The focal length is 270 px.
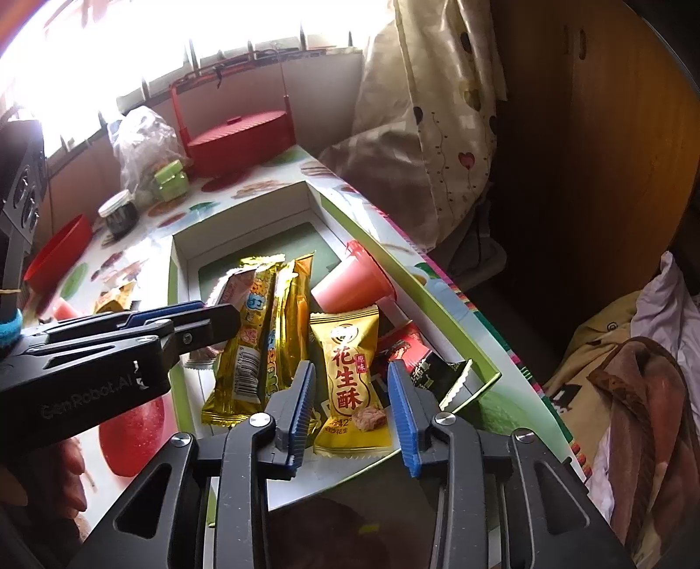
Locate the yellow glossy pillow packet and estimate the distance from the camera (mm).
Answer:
[352, 371], 128 mm

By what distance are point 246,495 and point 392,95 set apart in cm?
77.9

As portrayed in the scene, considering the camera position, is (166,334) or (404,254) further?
(404,254)

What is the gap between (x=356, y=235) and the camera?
198 millimetres

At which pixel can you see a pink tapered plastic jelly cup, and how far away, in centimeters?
[351, 280], 15.8 centimeters

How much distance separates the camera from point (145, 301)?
21.5cm

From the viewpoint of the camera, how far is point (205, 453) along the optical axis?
64mm

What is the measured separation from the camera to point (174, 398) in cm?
11.4

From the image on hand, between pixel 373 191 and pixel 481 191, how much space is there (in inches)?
10.04

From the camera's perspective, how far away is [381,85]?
1.756 ft

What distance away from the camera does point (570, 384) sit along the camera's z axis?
451 millimetres

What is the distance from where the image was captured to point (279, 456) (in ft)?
0.219

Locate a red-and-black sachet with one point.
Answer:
[411, 351]

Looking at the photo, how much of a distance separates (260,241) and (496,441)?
24.3 centimetres

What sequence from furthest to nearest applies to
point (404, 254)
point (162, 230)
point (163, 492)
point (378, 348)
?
point (162, 230), point (404, 254), point (378, 348), point (163, 492)

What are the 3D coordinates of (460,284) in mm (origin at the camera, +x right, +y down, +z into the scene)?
(296, -35, 669)

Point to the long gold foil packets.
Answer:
(258, 342)

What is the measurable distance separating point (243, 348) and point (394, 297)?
3.73 inches

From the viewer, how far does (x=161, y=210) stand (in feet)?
1.184

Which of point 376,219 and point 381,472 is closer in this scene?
point 381,472

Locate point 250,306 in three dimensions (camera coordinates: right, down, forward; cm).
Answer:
(-6.3, 0.5, 16.4)
